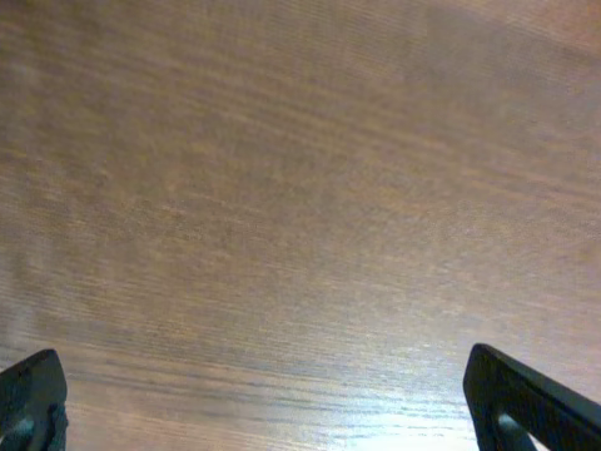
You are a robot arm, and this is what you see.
* **distance from camera to the spot at pixel (x=411, y=72) (centimetres):** 25
* **farther target (the spot at pixel (x=88, y=206), the spot at pixel (x=577, y=78)):** spot at pixel (x=577, y=78)
* **the spot at pixel (x=516, y=366) camera depth (centimetres):** 9
* **Euclidean distance the spot at pixel (x=88, y=206) to the spot at pixel (x=516, y=366) (centimetres):** 21
* **depth to the spot at pixel (x=274, y=301) (centimetres):** 24
* **depth reading for the spot at pixel (x=490, y=248) (centimetres):** 27
